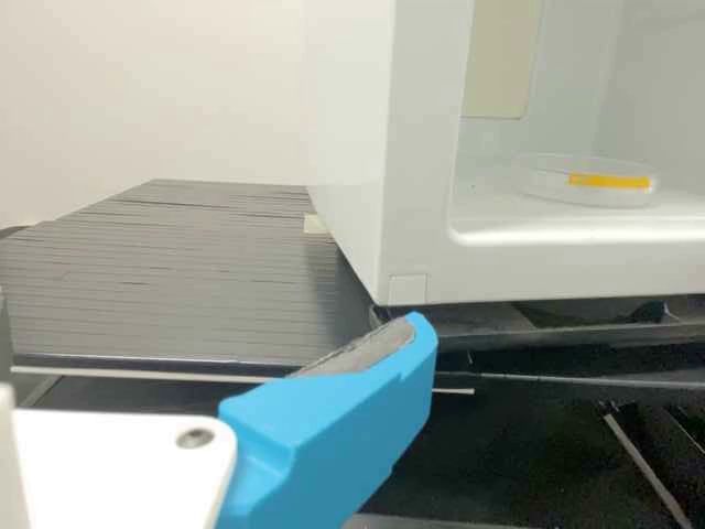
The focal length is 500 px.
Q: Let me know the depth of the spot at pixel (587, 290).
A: 25.5 cm
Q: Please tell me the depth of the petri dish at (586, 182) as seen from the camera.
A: 30.7 cm
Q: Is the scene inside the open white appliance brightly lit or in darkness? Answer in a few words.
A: Brightly lit
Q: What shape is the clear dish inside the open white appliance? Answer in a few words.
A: Round and shallow
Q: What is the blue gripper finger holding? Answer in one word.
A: Nothing
